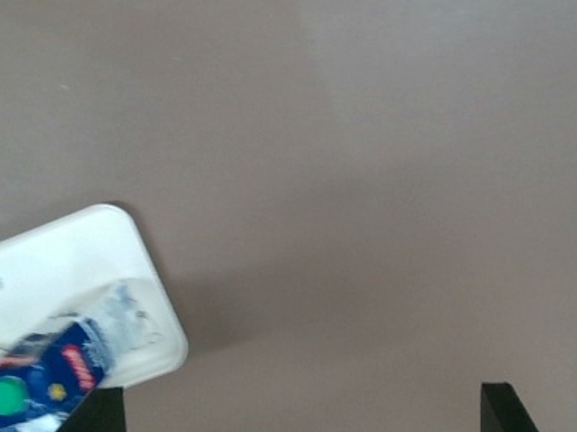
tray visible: yes
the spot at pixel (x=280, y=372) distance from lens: 755 mm
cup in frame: no
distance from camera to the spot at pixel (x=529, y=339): 704 mm
